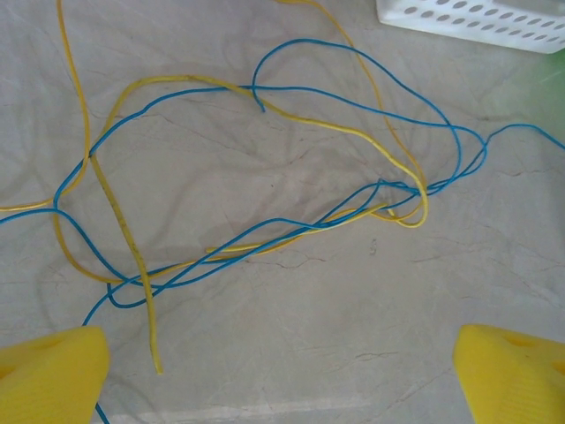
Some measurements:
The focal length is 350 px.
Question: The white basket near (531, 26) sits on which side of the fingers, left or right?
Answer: Right

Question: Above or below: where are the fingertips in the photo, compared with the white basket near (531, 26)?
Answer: Below

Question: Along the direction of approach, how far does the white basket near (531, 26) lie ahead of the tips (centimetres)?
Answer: Approximately 24.0 cm

